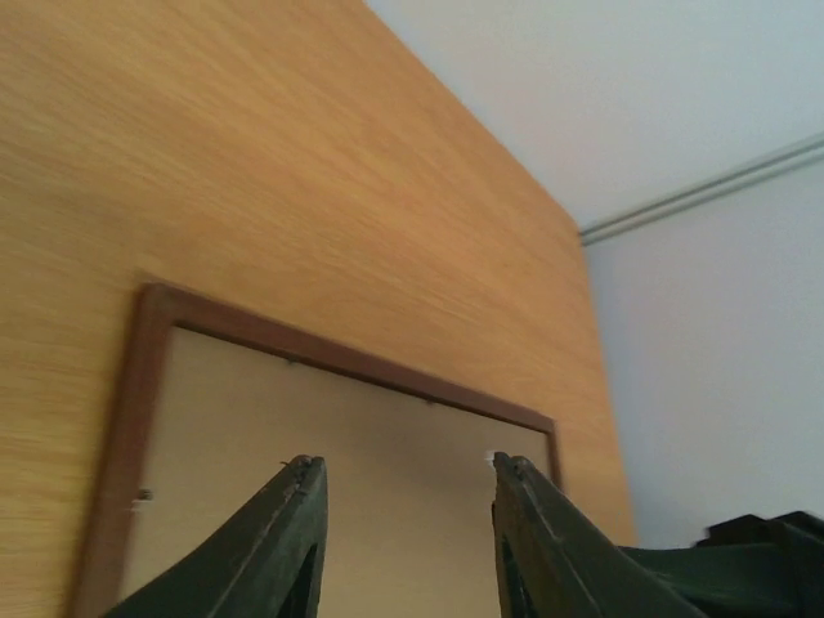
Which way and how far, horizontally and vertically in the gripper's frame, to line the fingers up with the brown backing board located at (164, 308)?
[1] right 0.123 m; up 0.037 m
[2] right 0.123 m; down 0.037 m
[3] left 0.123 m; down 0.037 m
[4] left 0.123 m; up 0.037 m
[3]
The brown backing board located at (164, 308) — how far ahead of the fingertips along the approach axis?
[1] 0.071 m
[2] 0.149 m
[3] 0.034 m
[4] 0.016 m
[2]
